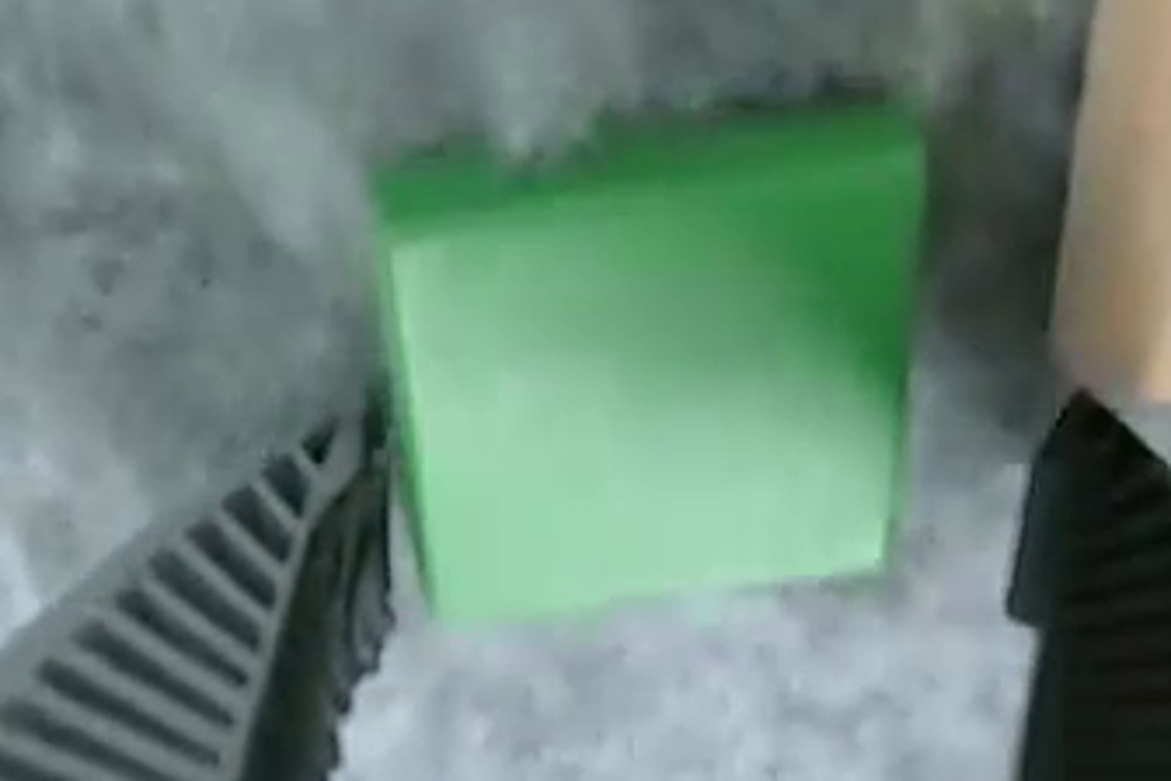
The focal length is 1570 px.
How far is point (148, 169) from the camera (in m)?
0.104
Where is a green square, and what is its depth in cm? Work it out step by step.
Pixel: (649, 336)
Edge pixels: (400, 395), (909, 334)
Apparent size = √((909 - 400)² + (395 - 334)²) = 513 px
Real size ≈ 3.5 cm
Distance = focal length · real size / apparent size = 1570 · 3.5 / 513 = 10.7 cm
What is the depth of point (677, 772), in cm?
14.0
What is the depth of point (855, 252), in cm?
10.3
